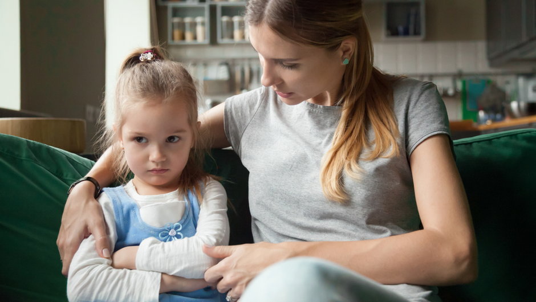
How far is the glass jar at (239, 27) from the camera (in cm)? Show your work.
Edges: (238, 15), (239, 41)
Physical size ~ 26.8 cm
Size in the image = sqrt((239 - 238)**2 + (41 - 15)**2) = 26 px
Focal length ~ 490 px
Distance = focal length * physical size / size in the image = 490 * 26.8 / 26 = 505.1 cm
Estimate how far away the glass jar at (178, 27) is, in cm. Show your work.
Edges: (177, 16), (178, 41)
Physical size ~ 26.4 cm
Size in the image = sqrt((178 - 177)**2 + (41 - 16)**2) = 25 px
Distance = focal length * physical size / size in the image = 490 * 26.4 / 25 = 517.4 cm
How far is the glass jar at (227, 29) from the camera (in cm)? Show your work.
Edges: (226, 15), (227, 39)
Physical size ~ 25.4 cm
Size in the image = sqrt((227 - 226)**2 + (39 - 15)**2) = 24 px
Distance = focal length * physical size / size in the image = 490 * 25.4 / 24 = 518.6 cm
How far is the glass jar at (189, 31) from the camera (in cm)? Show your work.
Edges: (189, 16), (190, 42)
Physical size ~ 27.2 cm
Size in the image = sqrt((190 - 189)**2 + (42 - 16)**2) = 26 px
Distance = focal length * physical size / size in the image = 490 * 27.2 / 26 = 512.6 cm
